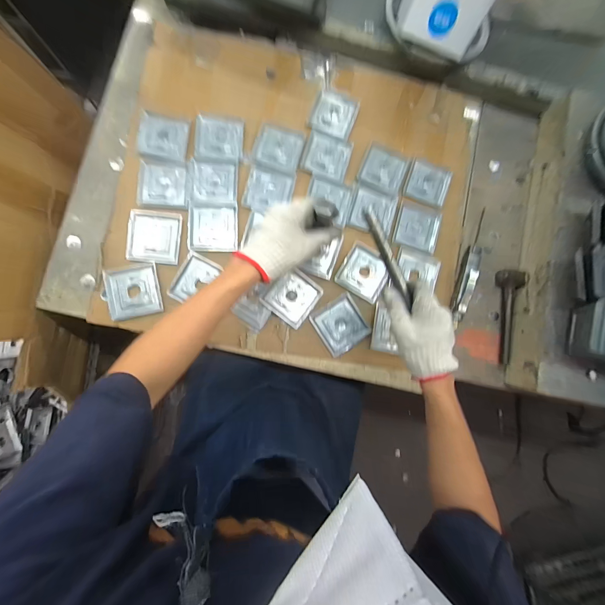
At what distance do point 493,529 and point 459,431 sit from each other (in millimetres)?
111

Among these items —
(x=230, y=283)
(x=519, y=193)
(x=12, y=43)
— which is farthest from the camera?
(x=519, y=193)

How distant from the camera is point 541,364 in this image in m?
0.506

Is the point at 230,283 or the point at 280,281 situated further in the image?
the point at 280,281

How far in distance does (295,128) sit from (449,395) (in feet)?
1.840

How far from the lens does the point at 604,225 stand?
488mm

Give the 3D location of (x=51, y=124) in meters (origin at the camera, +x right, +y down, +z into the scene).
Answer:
(-0.537, -0.381, 0.606)

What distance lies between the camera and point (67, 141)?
64.8cm

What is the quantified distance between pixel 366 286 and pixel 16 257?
669 mm

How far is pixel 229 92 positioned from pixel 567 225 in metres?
0.707

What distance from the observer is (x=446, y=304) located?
57.4 centimetres

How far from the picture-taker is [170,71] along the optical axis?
0.553 metres

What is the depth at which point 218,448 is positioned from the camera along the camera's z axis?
1.557 feet

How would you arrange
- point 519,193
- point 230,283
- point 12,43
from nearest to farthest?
point 230,283 < point 12,43 < point 519,193

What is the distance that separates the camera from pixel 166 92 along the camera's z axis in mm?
551

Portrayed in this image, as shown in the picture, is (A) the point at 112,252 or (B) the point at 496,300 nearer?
(A) the point at 112,252

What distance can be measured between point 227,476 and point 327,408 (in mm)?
209

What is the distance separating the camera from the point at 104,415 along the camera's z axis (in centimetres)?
29.8

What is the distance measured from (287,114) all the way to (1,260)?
1.981ft

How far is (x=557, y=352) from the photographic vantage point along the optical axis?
1.664ft

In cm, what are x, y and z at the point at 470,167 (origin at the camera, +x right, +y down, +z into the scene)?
(37.2, -29.8, 62.6)

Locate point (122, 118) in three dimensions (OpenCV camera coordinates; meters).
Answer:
(-0.345, -0.353, 0.541)

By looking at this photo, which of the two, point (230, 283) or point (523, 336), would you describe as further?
point (523, 336)
